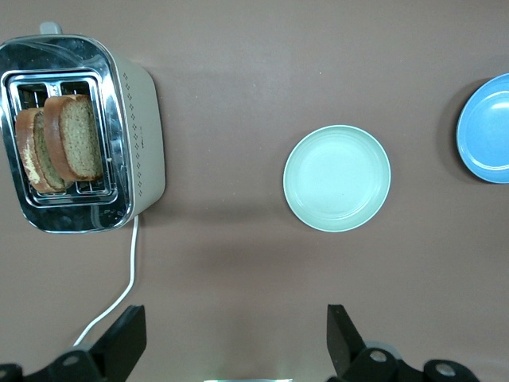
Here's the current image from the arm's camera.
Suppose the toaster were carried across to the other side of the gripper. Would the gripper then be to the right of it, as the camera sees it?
no
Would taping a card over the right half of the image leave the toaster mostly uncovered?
yes
